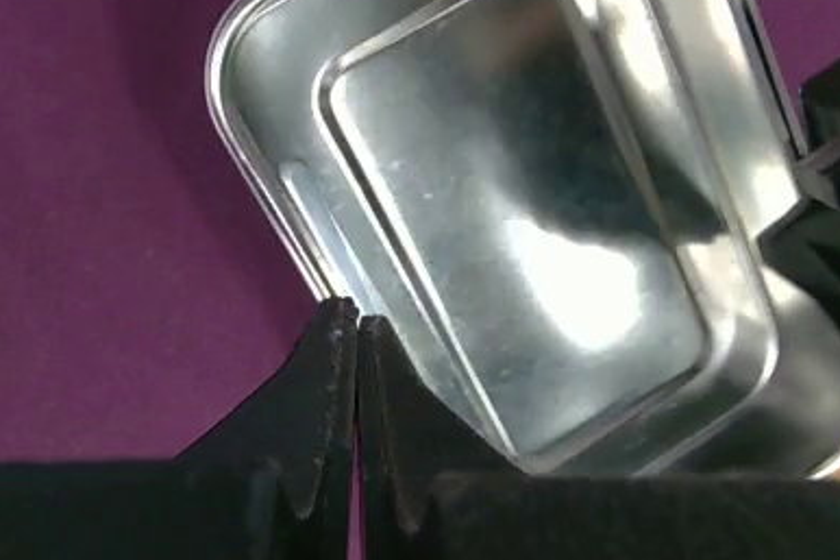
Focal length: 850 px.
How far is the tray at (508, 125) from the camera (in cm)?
26.2
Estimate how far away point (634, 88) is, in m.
0.287
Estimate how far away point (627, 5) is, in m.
0.279
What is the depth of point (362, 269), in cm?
27.8
